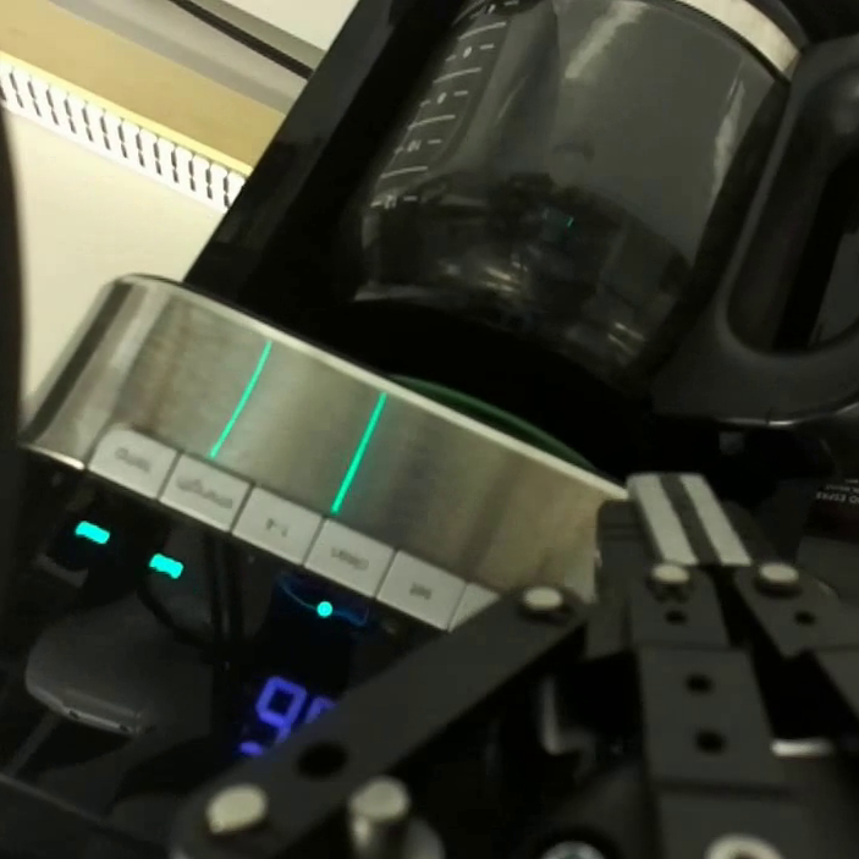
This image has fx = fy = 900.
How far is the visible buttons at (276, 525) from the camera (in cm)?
18.9
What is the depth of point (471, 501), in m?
0.188
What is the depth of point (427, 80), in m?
0.289
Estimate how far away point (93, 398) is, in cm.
19.2
